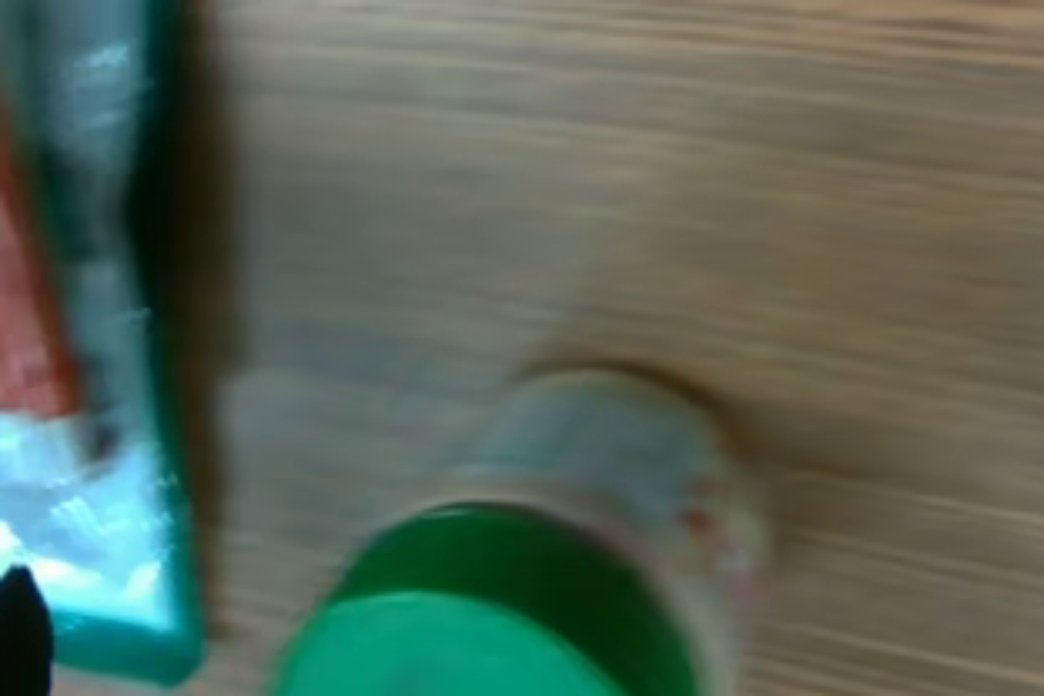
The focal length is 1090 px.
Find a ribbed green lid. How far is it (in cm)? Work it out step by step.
Pixel: (490, 694)
Edge pixels: (282, 674), (694, 674)
Span in pixels = 694 - 282 = 412 px
Actual span ≈ 6.1 cm
Depth = focal length × actual span / span in pixels = 1090 × 6.1 / 412 = 16.1 cm
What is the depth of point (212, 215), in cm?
24.5
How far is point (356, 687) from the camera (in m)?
0.157
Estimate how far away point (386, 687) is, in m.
0.155
